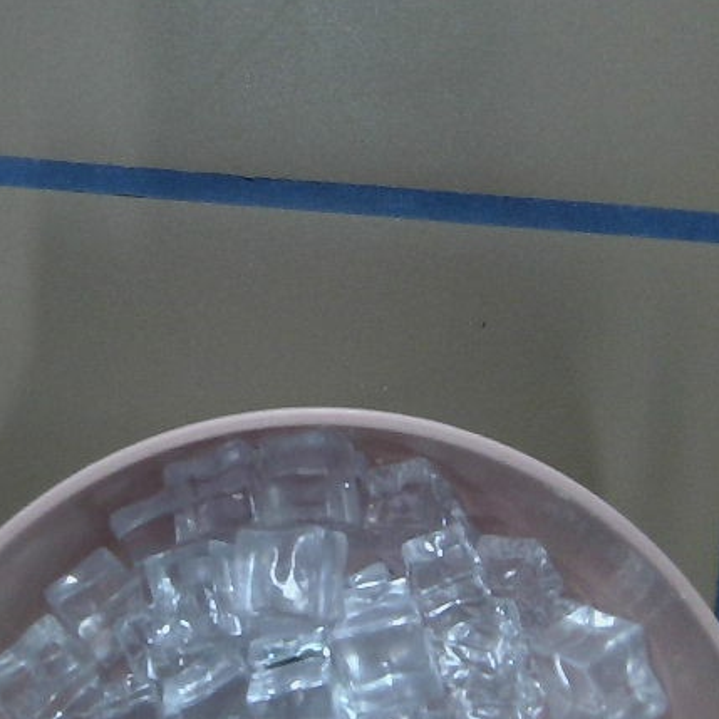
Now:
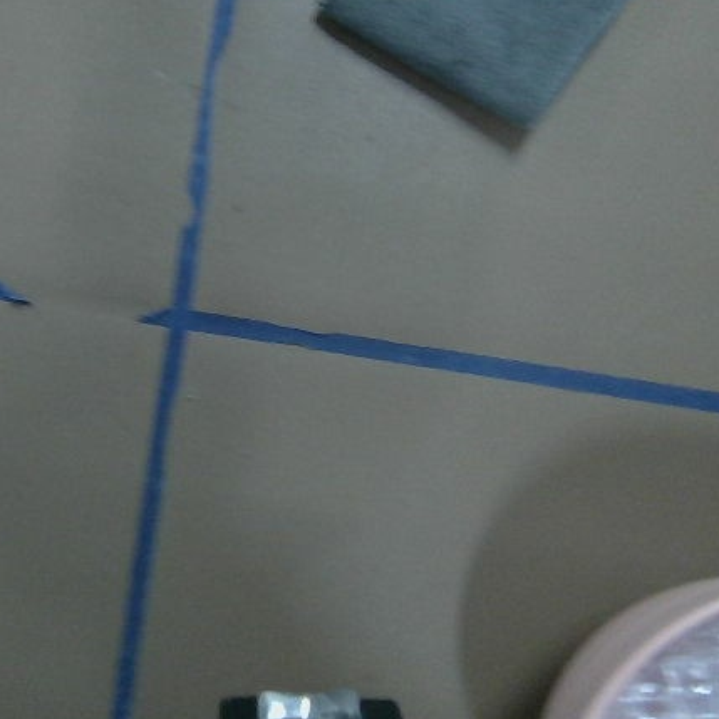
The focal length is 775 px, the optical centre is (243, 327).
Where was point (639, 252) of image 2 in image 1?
out of view
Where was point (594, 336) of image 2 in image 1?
[151, 115]
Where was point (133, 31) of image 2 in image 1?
out of view
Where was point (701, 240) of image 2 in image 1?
out of view
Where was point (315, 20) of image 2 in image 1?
out of view
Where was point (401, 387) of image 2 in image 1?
out of view
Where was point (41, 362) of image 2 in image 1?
out of view
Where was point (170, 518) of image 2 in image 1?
out of view
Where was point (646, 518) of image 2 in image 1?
[235, 367]
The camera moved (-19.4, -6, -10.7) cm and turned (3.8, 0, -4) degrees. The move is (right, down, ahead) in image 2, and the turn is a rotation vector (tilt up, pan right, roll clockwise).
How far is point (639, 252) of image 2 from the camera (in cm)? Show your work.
In image 1: out of view, so can't triangulate
Depth by eye ≈ 37.3 cm
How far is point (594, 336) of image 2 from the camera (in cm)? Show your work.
In image 1: (151, 115)
Lens distortion: small
Corrected for the turn = (151, 115) rotated by (-3.8, 0, 4) degrees = (165, 164)
Shift in x = 165 - 594 = -429 px
Pixels from centre = 165 - 243 = -78 px
Depth = (focal length * move right - pixels from centre * move ahead) / shift = (775 * (-19.4) - (-78) * (-10.7)) / (-429) = (-15035 - 834.6) / (-429) = -15869.6 / (-429) = 37.0 cm
